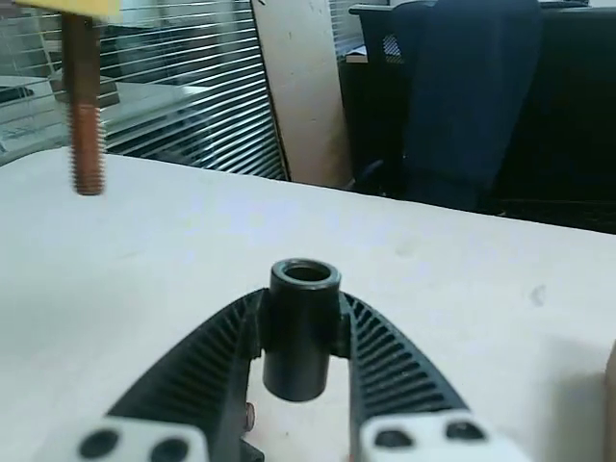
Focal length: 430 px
**Question:** How far is the point at (253, 333) to the black sleeve at (301, 358)? Answer in metres. Number only.
**Answer:** 0.017

**Question:** Tell me the distance from the viewpoint to the black sleeve at (301, 358). Answer in metres. Number only.
**Answer:** 0.122

**Question:** Figure out whether the point at (103, 308) or the point at (309, 92) is nearer the camera.
**Answer:** point at (103, 308)

